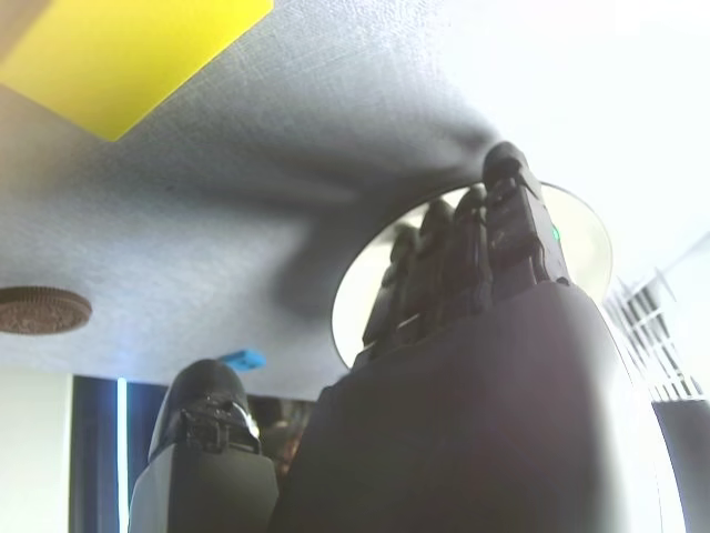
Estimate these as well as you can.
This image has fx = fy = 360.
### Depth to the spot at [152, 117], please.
That's 115 mm.

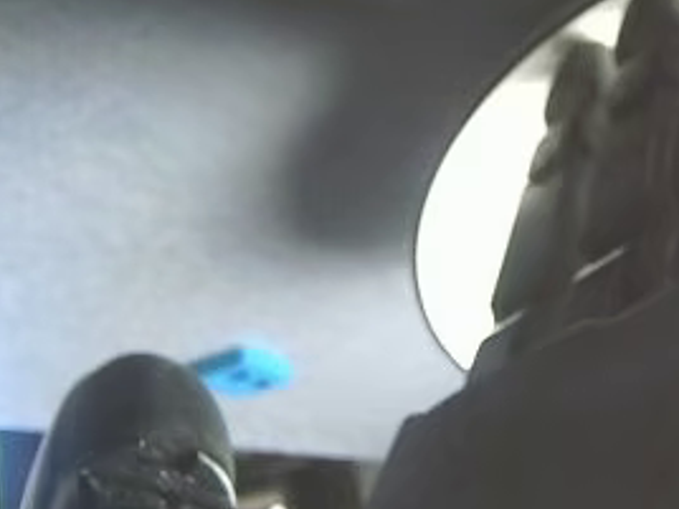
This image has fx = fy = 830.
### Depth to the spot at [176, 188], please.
That's 243 mm.

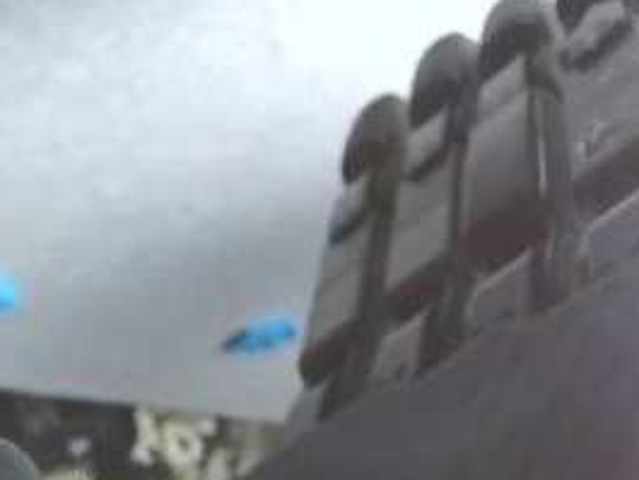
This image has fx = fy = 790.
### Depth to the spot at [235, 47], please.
That's 280 mm.

